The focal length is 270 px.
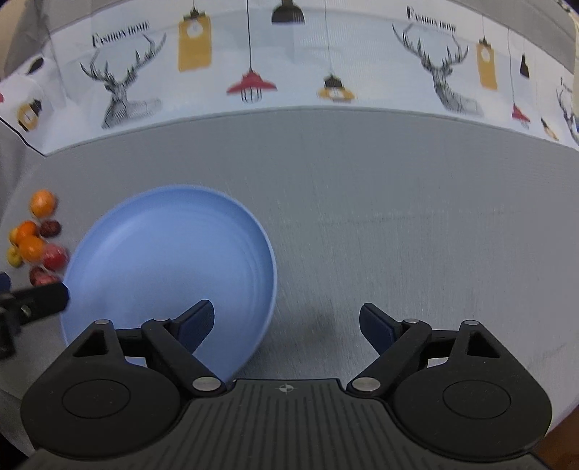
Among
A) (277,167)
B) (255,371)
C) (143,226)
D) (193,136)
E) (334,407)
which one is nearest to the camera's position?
(334,407)

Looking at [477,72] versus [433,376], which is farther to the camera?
[477,72]

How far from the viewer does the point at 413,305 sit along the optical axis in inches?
8.19

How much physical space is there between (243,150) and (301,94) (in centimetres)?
16.1

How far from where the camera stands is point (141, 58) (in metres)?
0.368

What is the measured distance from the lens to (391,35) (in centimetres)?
37.5

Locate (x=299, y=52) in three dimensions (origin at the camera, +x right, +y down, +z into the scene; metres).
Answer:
(0.023, -0.327, 0.386)

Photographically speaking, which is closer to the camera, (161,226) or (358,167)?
(161,226)

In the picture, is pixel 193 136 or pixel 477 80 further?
pixel 477 80

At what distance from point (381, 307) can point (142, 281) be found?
0.207 m

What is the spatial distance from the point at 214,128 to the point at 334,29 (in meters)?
0.289

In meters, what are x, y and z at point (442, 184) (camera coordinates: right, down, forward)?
(0.190, -0.069, 0.288)

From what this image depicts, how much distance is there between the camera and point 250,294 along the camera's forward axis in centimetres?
21.1

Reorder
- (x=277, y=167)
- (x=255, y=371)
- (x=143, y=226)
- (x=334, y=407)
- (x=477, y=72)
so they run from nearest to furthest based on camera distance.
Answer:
1. (x=334, y=407)
2. (x=255, y=371)
3. (x=143, y=226)
4. (x=277, y=167)
5. (x=477, y=72)

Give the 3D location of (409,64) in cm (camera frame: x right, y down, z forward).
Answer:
(23.4, -33.8, 39.8)

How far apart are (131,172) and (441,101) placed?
1.745 ft

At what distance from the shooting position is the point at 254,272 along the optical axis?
0.723 feet

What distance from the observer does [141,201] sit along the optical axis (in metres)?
0.233

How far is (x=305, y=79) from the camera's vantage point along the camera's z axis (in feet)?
1.306

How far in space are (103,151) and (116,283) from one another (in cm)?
24.6

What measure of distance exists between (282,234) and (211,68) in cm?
34.5

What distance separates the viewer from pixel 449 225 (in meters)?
0.254

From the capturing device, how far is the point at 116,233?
0.226 m
